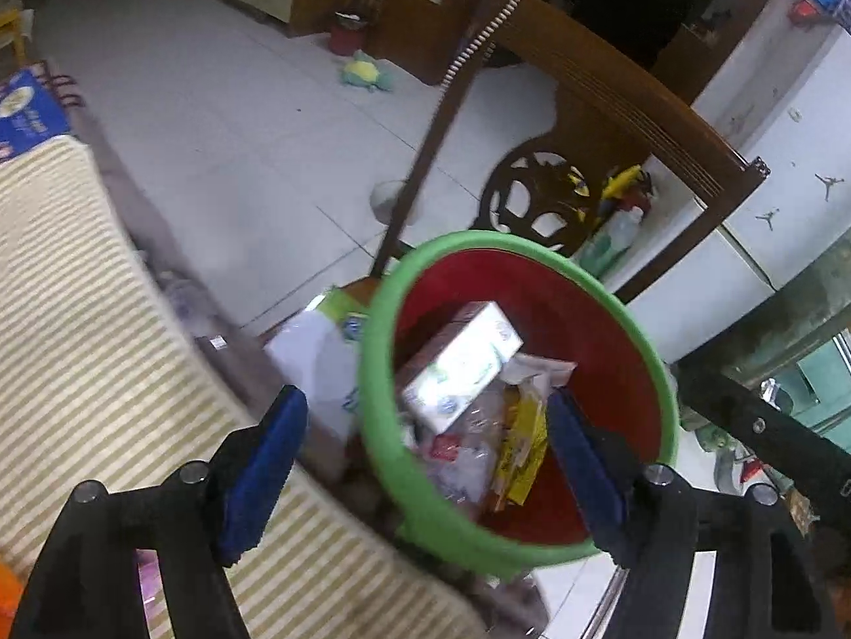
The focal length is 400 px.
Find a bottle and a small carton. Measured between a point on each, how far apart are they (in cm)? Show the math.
Bottle: pixel (614, 238), depth: about 146.2 cm
Small carton: pixel (465, 357), depth: about 31.9 cm
Difference across the image: about 75.5 cm
Depth difference = 146.2 - 31.9 = 114.3 cm
Straight-line distance = sqrt(difference across the image^2 + depth difference^2) = sqrt(75.5^2 + 114.3^2) = 137.0 cm
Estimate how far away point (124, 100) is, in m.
1.275
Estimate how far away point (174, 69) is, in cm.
148.6
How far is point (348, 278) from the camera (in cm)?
119.9
